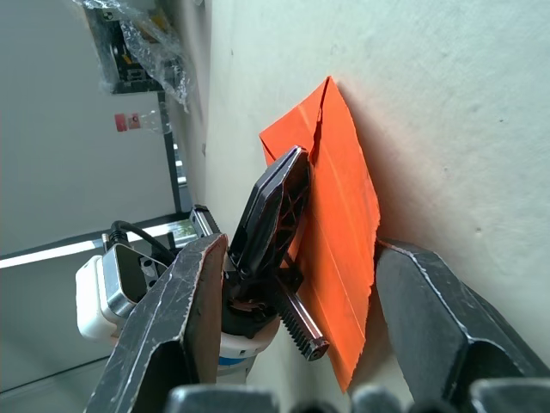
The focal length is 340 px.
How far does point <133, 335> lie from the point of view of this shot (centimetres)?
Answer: Maybe 6 centimetres.
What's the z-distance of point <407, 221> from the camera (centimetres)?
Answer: Maybe 11 centimetres.
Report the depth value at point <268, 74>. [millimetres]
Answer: About 199 millimetres.
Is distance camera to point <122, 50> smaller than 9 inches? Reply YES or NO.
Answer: NO.
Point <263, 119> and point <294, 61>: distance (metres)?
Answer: ~0.06 metres
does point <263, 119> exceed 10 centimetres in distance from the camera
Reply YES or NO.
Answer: YES.
